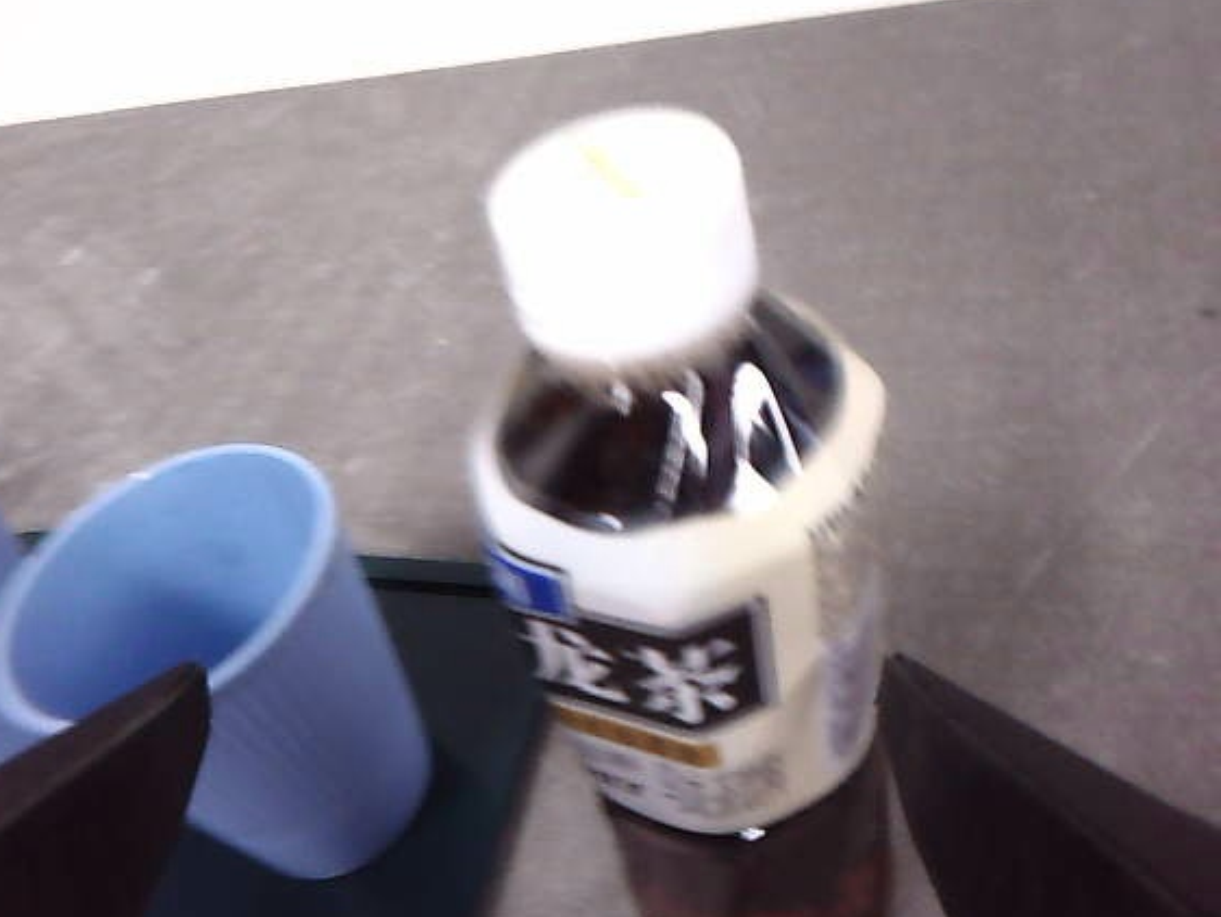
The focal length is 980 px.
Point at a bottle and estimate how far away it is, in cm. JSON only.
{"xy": [689, 570], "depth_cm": 12.7}
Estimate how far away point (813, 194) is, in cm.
45.5
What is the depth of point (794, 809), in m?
0.172
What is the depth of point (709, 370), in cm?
12.6
